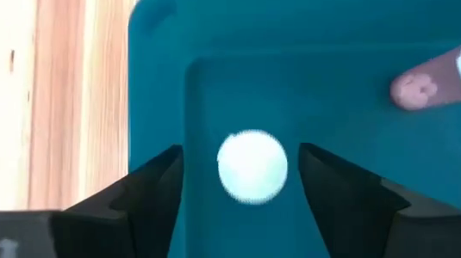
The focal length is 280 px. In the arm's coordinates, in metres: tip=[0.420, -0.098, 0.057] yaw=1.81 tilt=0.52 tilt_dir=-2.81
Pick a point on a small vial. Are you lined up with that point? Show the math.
Small vial: pixel (445, 82)
Spot straight below the gripper: (239, 156)
Error right in the image ≈ 0.090 m
Error up in the image ≈ 0.030 m
Image right, in the arm's axes = (cos(yaw), sin(yaw)) = (cos(1.81), sin(1.81)) = (-0.237, 0.972)
Image up, in the arm's axes = (-sin(yaw), cos(yaw)) = (-0.972, -0.237)
Move = error right · image right + error up · image up = 0.090 · (-0.237, 0.972) + 0.030 · (-0.972, -0.237) = (-0.050, 0.080) m
Goal = tip + move = (0.420, -0.098) + (-0.050, 0.080) = (0.370, -0.018) m
Distance to move = √((-0.050)² + 0.080²) = 0.094 m
Lined up (within 0.02 m)? 0.094 ≥ 0.02, so no
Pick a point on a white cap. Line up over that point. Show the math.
White cap: pixel (252, 161)
Spot straight below the gripper: (239, 156)
Error right in the image ≈ 0.005 m
Error up in the image ≈ -0.002 m
Image right, in the arm's axes = (cos(yaw), sin(yaw)) = (cos(1.81), sin(1.81)) = (-0.237, 0.972)
Image up, in the arm's axes = (-sin(yaw), cos(yaw)) = (-0.972, -0.237)
Move = error right · image right + error up · image up = 0.005 · (-0.237, 0.972) + (-0.002) · (-0.972, -0.237) = (0.001, 0.005) m
Goal = tip + move = (0.420, -0.098) + (0.001, 0.005) = (0.421, -0.093) m
Distance to move = √(0.001² + 0.005²) = 0.005 m
Lined up before the move (within 0.02 m)? 0.005 < 0.02, so yes
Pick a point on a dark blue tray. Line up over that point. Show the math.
Dark blue tray: pixel (273, 54)
Spot straight below the gripper: (239, 156)
Error right in the image ≈ 0.024 m
Error up in the image ≈ 0.061 m
Image right, in the arm's axes = (cos(yaw), sin(yaw)) = (cos(1.81), sin(1.81)) = (-0.237, 0.972)
Image up, in the arm's axes = (-sin(yaw), cos(yaw)) = (-0.972, -0.237)
Move = error right · image right + error up · image up = 0.024 · (-0.237, 0.972) + 0.061 · (-0.972, -0.237) = (-0.065, 0.009) m
Goal = tip + move = (0.420, -0.098) + (-0.065, 0.009) = (0.355, -0.089) m
Distance to move = √((-0.065)² + 0.009²) = 0.066 m
Lined up before the move (within 0.02 m)? 0.066 ≥ 0.02, so no
